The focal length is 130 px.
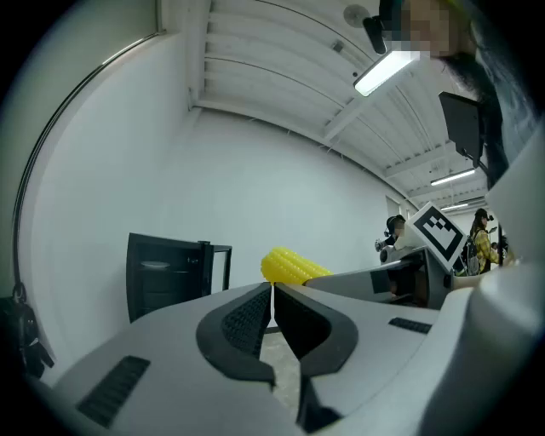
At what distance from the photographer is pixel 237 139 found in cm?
146.2

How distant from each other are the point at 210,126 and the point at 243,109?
19.62 inches

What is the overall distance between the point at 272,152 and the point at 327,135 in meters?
0.94

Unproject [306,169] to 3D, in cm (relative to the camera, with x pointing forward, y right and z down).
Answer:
(174.9, 48.0, -70.5)

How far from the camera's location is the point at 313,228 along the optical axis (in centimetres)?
163.3

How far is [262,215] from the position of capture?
56.12 inches

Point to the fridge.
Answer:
(169,272)

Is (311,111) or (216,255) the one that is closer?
(216,255)

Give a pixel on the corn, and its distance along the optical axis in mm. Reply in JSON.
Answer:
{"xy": [291, 266], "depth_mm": 138}

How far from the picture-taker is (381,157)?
2091mm

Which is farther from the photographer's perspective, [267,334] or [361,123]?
[361,123]

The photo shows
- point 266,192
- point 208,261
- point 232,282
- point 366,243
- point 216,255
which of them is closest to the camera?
point 208,261

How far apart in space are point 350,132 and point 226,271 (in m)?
2.61

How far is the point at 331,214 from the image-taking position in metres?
1.78

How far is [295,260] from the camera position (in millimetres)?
145

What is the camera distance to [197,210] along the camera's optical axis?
1.19 metres

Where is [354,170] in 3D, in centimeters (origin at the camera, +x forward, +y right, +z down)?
(219.4, 160.8, -93.0)

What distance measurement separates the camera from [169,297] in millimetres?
658

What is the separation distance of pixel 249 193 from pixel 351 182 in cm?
184.5
